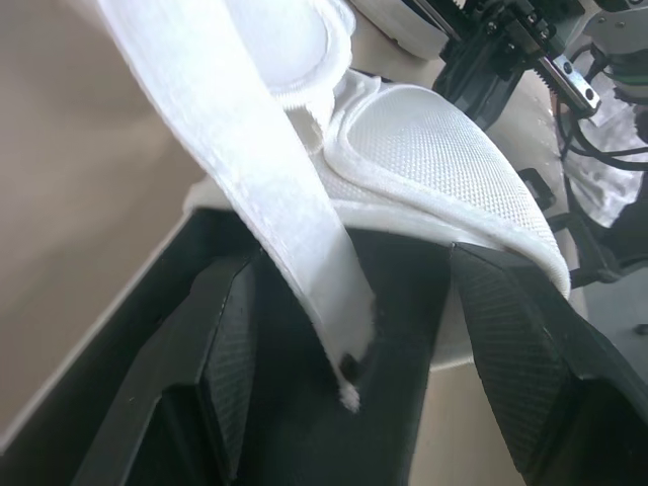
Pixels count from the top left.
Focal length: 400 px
Operator: For this image, determine the depth of the spot at (265, 170). Round it.
Robot: 8 cm.
Operator: For this image, determine the depth of the spot at (486, 209). Round it.
Robot: 10 cm.
Operator: For this image, determine the depth of the spot at (466, 266). Round it.
Robot: 9 cm.
Operator: For this image, determine the depth of the spot at (373, 24). Round it.
Robot: 27 cm.
Operator: For this image, determine the depth of the spot at (437, 171). Round it.
Robot: 11 cm.
Operator: For this image, determine the depth of the spot at (501, 88). Round it.
Robot: 19 cm.
Operator: Please determine how far apart the spot at (265, 170) and the spot at (486, 209) are. Round it.
Robot: 6 cm.
Operator: Give me the range from the camera to the spot at (288, 134). Round it.
Robot: 8 cm.
